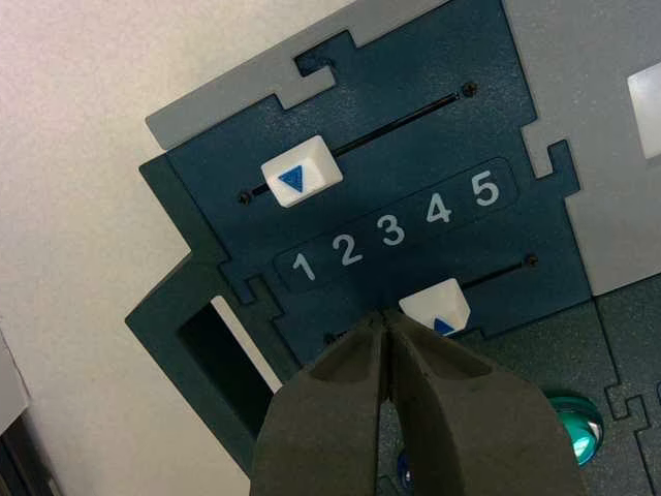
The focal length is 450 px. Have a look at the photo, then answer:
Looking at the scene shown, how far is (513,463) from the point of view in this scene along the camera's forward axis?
6.7cm

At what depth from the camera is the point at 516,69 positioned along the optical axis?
11.6cm

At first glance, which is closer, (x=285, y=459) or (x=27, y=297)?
(x=285, y=459)

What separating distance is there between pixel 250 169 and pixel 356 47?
1.77 inches

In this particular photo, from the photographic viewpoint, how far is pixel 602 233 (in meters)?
0.131

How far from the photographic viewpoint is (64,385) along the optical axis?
28.7cm

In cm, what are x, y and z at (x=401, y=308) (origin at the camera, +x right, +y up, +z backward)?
(2.3, -1.9, -14.1)

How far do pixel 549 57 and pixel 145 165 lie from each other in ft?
0.384

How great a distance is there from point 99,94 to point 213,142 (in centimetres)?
12.1

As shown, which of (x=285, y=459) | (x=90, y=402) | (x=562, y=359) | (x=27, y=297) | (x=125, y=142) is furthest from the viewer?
(x=90, y=402)

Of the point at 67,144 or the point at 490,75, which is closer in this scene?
the point at 490,75

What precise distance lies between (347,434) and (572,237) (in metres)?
0.100

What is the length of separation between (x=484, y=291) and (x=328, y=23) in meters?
0.092

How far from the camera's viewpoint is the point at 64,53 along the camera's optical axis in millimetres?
209

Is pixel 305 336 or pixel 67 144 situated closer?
pixel 305 336

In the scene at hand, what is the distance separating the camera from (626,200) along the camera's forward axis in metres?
0.127

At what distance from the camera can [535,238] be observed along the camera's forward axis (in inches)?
5.26

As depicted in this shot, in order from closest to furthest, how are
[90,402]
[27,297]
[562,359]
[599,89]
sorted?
[599,89], [562,359], [27,297], [90,402]

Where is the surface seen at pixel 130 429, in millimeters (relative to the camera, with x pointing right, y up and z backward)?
(-130, -119, -298)

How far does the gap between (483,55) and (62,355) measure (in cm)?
28.4

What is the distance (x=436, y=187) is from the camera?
130 millimetres

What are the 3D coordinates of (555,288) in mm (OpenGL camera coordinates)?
(72, -13, -139)

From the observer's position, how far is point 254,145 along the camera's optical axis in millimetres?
129
